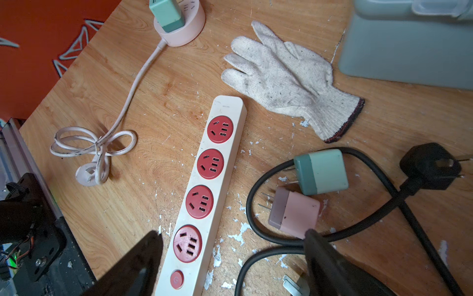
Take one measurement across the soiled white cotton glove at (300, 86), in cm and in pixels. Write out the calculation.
True size ≈ 21.0 cm
Opposite edges: (231, 47), (355, 117)
Apparent size = √((355 - 231)² + (117 - 47)²) = 142 px
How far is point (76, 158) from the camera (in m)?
0.327
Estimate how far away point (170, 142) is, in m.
0.275
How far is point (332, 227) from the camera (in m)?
0.184
